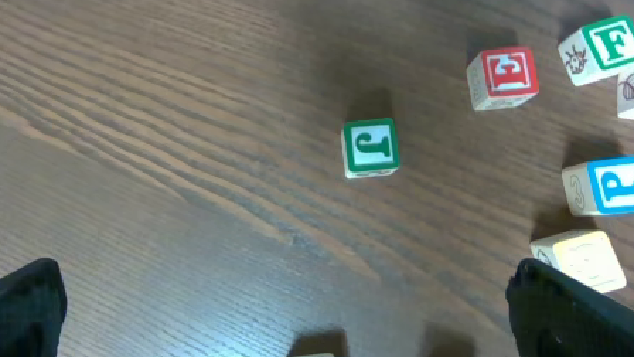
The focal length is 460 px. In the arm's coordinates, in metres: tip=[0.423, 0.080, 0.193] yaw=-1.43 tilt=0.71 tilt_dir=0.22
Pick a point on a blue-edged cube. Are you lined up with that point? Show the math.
Blue-edged cube: pixel (607, 184)
Going straight down, the gripper lands at: (300, 257)
Gap right in the picture ≈ 0.171 m
Gap up in the picture ≈ 0.041 m
Picture right, in the arm's axes = (cos(yaw), sin(yaw)) = (cos(-1.43), sin(-1.43)) = (0.140, -0.990)
Picture up, in the arm's axes = (-sin(yaw), cos(yaw)) = (0.990, 0.140)
Move = gap right × picture right + gap up × picture up = 0.171 × (0.140, -0.990) + 0.041 × (0.990, 0.140) = (0.065, -0.164) m
Target = tip + move = (0.423, 0.080) + (0.065, -0.164) = (0.488, -0.084) m
Distance to move = √(0.065² + (-0.164)²) = 0.176 m
Lined up (within 0.02 m)? 0.176 ≥ 0.02, so no
